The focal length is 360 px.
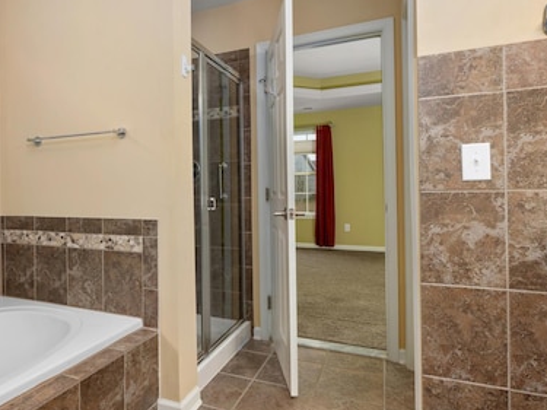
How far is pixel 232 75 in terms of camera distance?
250 centimetres

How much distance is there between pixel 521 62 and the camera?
4.26 feet

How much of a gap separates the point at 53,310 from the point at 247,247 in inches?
51.2

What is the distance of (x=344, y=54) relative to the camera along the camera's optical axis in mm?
4231

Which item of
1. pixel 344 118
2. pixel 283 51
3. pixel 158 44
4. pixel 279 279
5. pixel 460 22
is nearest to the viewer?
pixel 460 22

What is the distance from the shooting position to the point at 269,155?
255 centimetres

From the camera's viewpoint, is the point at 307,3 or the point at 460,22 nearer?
the point at 460,22

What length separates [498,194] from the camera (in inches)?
52.3

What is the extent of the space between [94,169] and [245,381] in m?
1.42

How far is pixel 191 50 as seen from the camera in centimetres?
189

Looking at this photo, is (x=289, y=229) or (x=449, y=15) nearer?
(x=449, y=15)

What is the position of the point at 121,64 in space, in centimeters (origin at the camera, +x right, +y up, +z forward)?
(-75, 69, 167)

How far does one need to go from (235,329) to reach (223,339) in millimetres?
191

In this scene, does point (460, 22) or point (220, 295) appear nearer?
point (460, 22)

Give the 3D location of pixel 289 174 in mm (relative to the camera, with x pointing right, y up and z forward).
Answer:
(64, 164, 1942)

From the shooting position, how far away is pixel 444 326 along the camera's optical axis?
4.51 ft

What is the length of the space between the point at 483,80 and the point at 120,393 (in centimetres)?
176

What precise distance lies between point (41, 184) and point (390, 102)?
211 cm

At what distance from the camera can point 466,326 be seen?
1361 millimetres

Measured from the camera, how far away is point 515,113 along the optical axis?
1.30m

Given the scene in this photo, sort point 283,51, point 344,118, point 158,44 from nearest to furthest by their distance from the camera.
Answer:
1. point 158,44
2. point 283,51
3. point 344,118

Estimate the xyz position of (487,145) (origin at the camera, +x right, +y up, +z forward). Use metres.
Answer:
(0.69, 0.20, 1.32)

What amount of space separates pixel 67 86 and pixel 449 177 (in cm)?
181
